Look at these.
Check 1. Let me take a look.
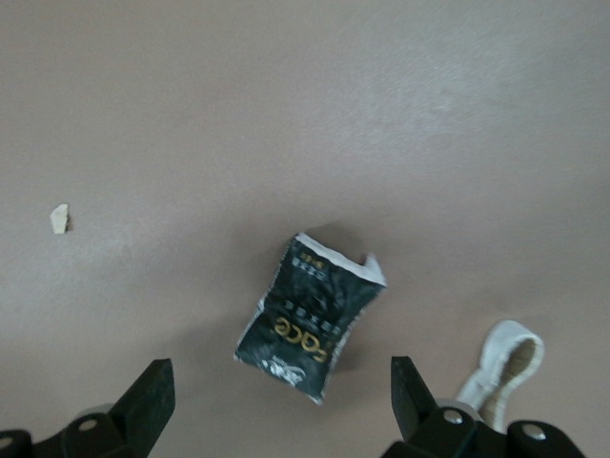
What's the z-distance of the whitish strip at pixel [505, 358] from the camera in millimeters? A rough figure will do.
Around 199 millimeters
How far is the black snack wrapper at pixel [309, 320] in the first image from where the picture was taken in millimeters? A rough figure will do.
Around 191 millimeters
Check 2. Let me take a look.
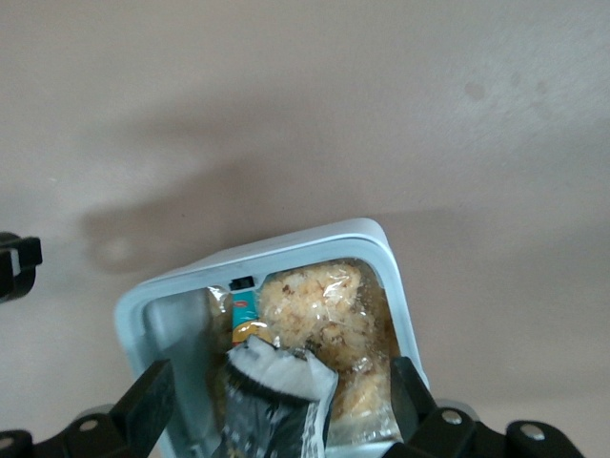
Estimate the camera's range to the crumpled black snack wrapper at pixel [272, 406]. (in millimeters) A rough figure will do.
Around 171 millimeters
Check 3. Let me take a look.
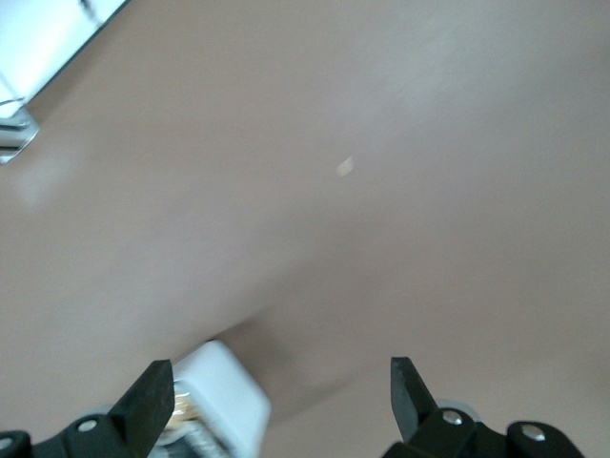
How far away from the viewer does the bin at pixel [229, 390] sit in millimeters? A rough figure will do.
Around 480 millimeters
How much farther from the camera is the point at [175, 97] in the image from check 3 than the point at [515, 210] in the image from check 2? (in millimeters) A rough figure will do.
215 millimeters
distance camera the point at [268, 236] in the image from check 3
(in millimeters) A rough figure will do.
Around 497 millimeters
